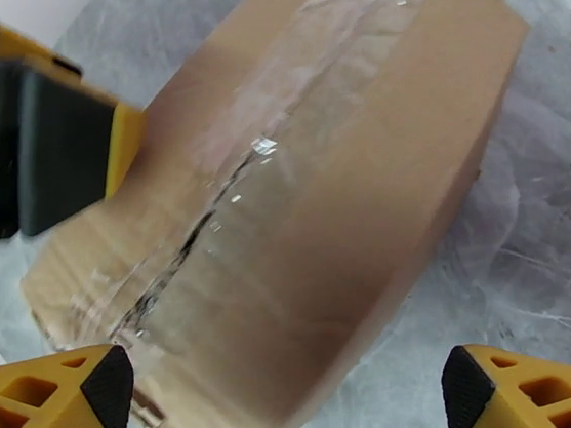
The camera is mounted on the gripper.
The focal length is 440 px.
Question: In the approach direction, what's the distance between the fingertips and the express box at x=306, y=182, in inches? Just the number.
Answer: 2.9

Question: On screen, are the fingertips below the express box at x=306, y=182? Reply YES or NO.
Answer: YES.

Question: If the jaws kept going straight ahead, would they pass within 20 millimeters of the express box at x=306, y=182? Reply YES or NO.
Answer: YES.

